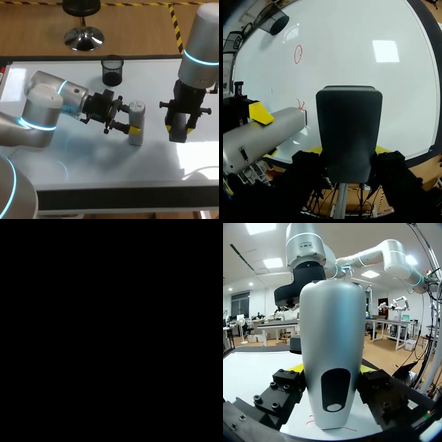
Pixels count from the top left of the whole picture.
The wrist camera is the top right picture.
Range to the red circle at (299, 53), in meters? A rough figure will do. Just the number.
0.19
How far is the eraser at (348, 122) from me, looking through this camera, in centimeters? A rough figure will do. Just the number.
7
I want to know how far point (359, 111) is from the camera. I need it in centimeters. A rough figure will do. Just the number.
7
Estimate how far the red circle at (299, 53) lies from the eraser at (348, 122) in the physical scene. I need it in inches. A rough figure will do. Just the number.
8
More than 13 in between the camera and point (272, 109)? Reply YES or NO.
NO
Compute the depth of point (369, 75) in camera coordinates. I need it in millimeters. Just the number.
169
